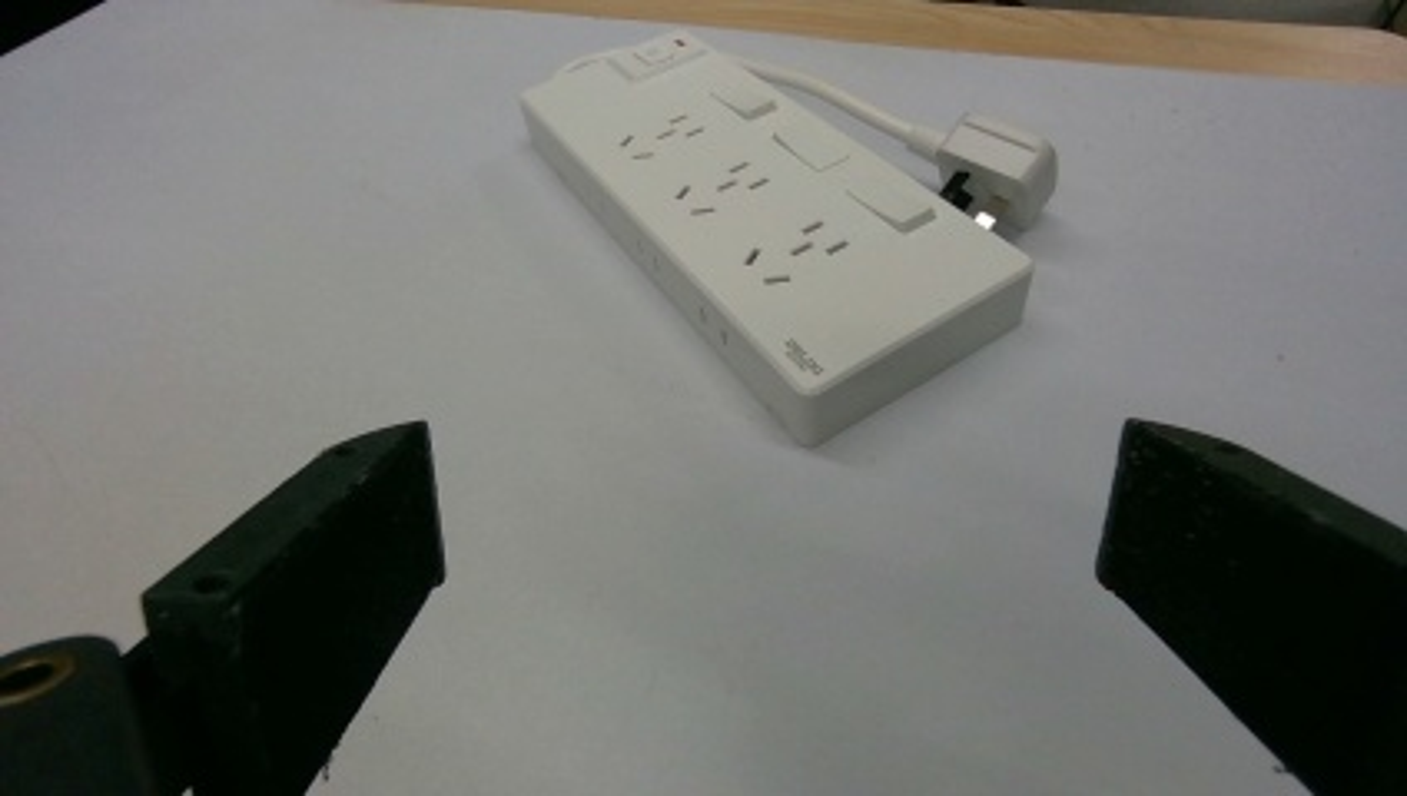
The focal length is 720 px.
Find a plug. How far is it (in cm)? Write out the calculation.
Location: (993, 157)
Opposite edges: (912, 140), (1053, 190)
Span in the image = √((1053 − 912)² + (190 − 140)²) = 150 px
Actual span ≈ 5.2 cm
Depth = focal length × actual span / span in the image = 720 × 5.2 / 150 = 25.0 cm
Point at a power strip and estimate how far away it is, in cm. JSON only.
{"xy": [841, 286], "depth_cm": 21.5}
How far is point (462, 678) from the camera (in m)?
0.180
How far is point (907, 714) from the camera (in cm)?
16.2
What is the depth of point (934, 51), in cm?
34.3
